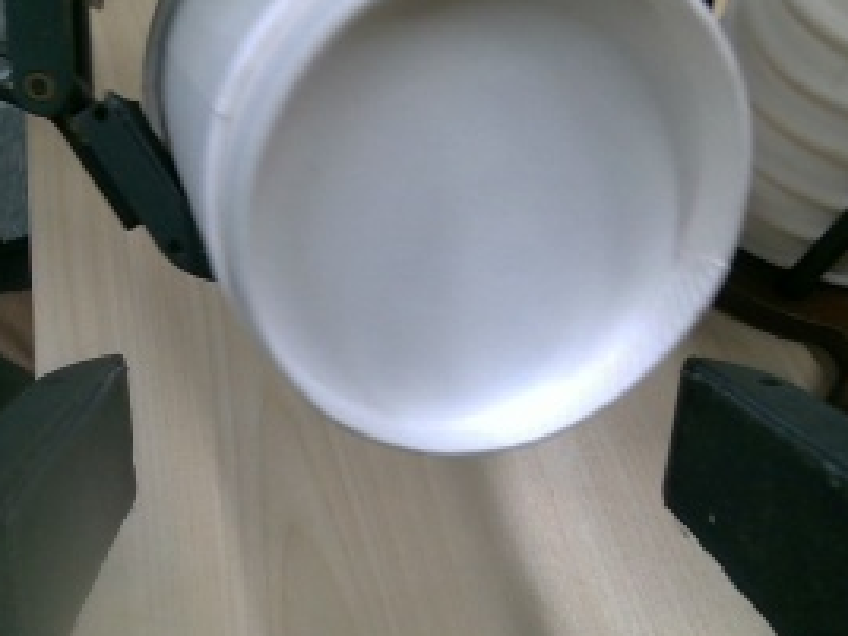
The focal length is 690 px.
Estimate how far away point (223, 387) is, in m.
0.206
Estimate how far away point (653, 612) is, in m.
0.162
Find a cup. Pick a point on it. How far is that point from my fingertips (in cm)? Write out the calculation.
Where the fingertips would meet: pixel (391, 387), depth ≈ 11.2 cm
Cup: pixel (460, 207), depth ≈ 8.3 cm
Ahead = object depth - fingertip depth = 8.3 - 11.2 = -2.9 cm
Right of the fingertips ≈ 0.6 cm
Down from the fingertips ≈ -2.3 cm
Distance = √(ahead² + right² + down²) = √((-2.9)² + 0.6² + (-2.3)²) = 3.7 cm
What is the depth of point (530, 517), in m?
0.176
